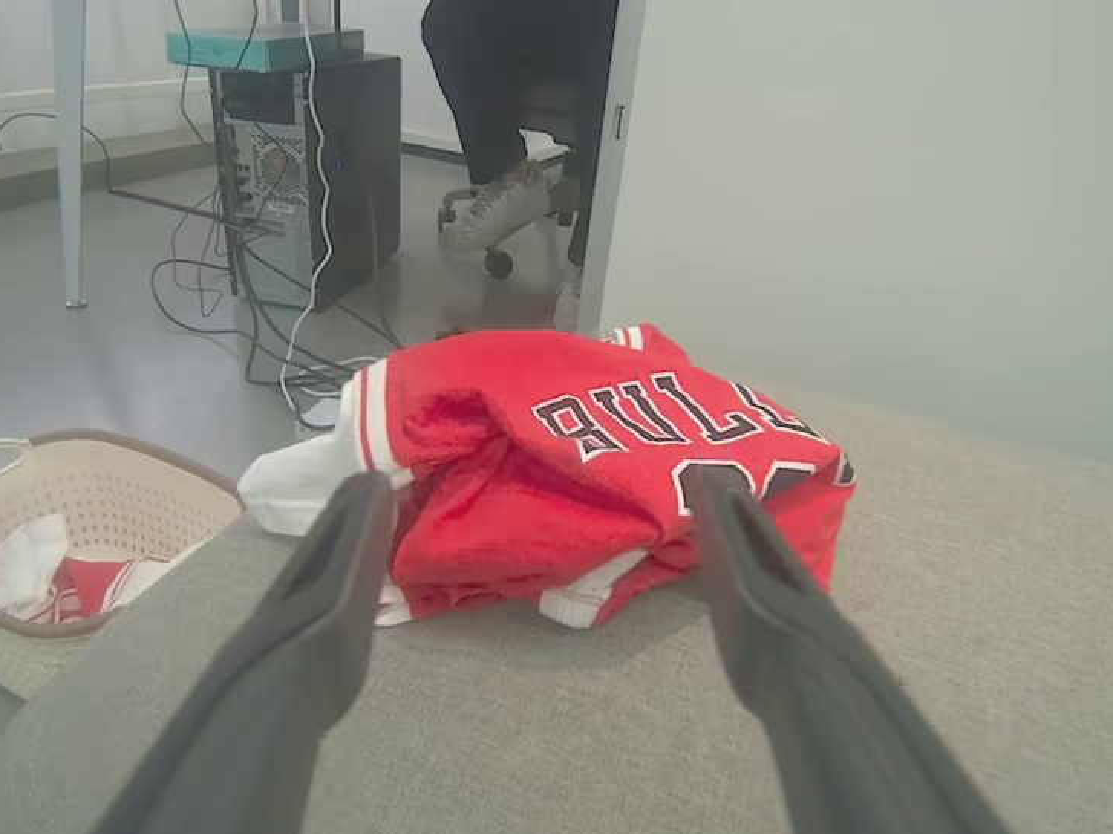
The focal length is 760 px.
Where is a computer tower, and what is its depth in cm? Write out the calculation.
Position in the image: (267, 126)
Edges: (304, 69), (328, 305)
Size in pixels = √((328 − 304)² + (305 − 69)²) = 237 px
Actual size ≈ 48.0 cm
Distance from the camera = focal length × actual size ÷ size in pixels = 760 × 48.0 ÷ 237 = 153.9 cm
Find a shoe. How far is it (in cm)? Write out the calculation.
Position in the image: (512, 202)
Edges: (443, 242), (547, 181)
Size in pixels = √((547 − 443)² + (242 − 181)²) = 121 px
Actual size ≈ 29.9 cm
Distance from the camera = focal length × actual size ÷ size in pixels = 760 × 29.9 ÷ 121 = 187.8 cm
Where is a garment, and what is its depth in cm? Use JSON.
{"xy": [538, 429], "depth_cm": 28.3}
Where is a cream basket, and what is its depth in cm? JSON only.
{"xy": [144, 505], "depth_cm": 83.2}
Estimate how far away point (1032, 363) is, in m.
0.777
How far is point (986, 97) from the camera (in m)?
0.696
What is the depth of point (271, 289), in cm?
157.3
